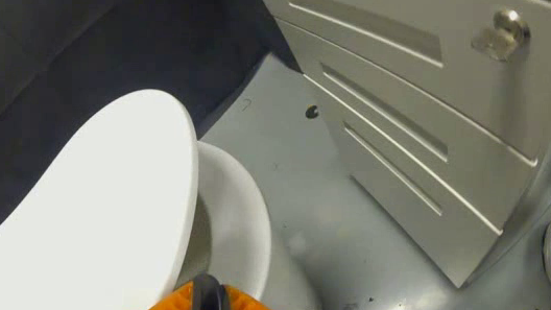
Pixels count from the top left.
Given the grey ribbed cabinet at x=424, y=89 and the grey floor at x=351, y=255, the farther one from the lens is the grey floor.
